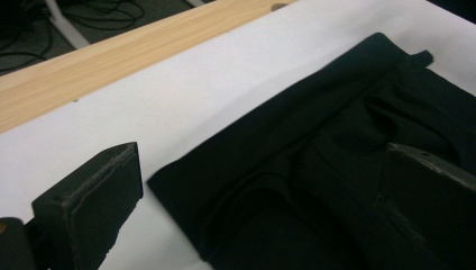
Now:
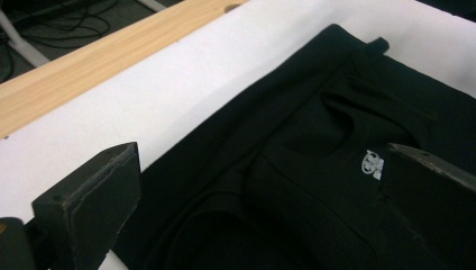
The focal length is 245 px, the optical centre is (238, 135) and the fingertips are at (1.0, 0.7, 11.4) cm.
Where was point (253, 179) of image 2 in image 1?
[301, 165]
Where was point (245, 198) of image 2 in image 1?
[292, 182]
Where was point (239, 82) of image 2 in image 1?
[285, 77]
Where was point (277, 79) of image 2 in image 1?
[323, 79]
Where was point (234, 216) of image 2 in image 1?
[280, 197]
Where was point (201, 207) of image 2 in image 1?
[253, 183]
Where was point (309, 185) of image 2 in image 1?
[352, 178]
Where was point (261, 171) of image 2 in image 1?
[309, 159]
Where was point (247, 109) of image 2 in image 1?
[294, 103]
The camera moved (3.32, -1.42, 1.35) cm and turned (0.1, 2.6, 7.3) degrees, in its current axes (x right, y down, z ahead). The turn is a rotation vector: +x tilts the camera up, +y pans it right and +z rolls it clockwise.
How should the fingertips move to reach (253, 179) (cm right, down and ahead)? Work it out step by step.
Same point in image 1: (301, 165)
Lens distortion: small
Corrected for the turn = (301, 165) rotated by (-0.1, -2.6, -7.3) degrees = (293, 158)
Shift in x = 293 - 253 = 40 px
Pixels from centre = 293 - 238 = 55 px
Depth = (focal length * move right - pixels from centre * move ahead) / shift = (245 * 3.32 - 55 * 1.35) / 40 = (813.4 - 74.25) / 40 = 739.15 / 40 = 18.5 cm
Right of the camera = (x - centre x) * depth / focal length = (253 - 238) * 18.5 / 245 = 1.1 cm
Down from the camera = (y - centre y) * depth / focal length = (179 - 135) * 18.5 / 245 = 3.3 cm
Offset = (right, down, depth) - fingertips = (1.1, 3.3, 18.5) - (1.0, 0.7, 11.4) = (0.1, 2.6, 7.1) cm
Would closing now pinch that exact spot? no
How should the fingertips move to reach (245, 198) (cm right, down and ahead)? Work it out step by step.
Same point in image 1: (292, 182)
Lens distortion: small
Corrected for the turn = (292, 182) rotated by (-0.1, -2.6, -7.3) degrees = (286, 176)
Shift in x = 286 - 245 = 41 px
Pixels from centre = 286 - 238 = 48 px
Depth = (focal length * move right - pixels from centre * move ahead) / shift = (245 * 3.32 - 48 * 1.35) / 41 = (813.4 - 64.8) / 41 = 748.6 / 41 = 18.3 cm
Right of the camera = (x - centre x) * depth / focal length = (245 - 238) * 18.3 / 245 = 0.5 cm
Down from the camera = (y - centre y) * depth / focal length = (198 - 135) * 18.3 / 245 = 4.7 cm
Offset = (right, down, depth) - fingertips = (0.5, 4.7, 18.3) - (1.0, 0.7, 11.4) = (-0.5, 4.0, 6.9) cm
Would closing now pinch that exact spot? no
